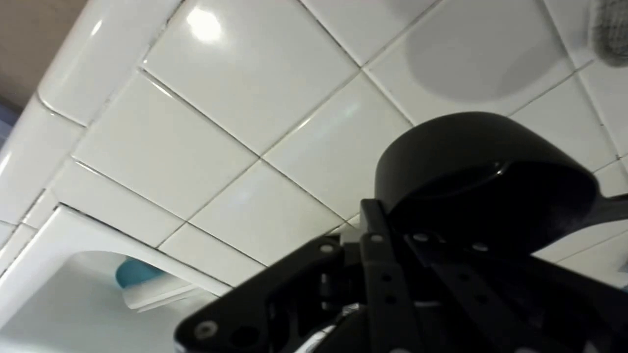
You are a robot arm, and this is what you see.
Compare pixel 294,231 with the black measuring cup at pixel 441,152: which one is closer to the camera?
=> the black measuring cup at pixel 441,152
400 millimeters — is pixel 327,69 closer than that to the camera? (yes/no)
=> yes
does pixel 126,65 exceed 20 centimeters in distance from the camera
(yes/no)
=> yes
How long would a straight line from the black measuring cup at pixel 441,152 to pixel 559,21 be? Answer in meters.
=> 0.169 meters
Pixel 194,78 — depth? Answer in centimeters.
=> 26.2 centimeters
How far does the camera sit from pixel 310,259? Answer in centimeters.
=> 11.3 centimeters
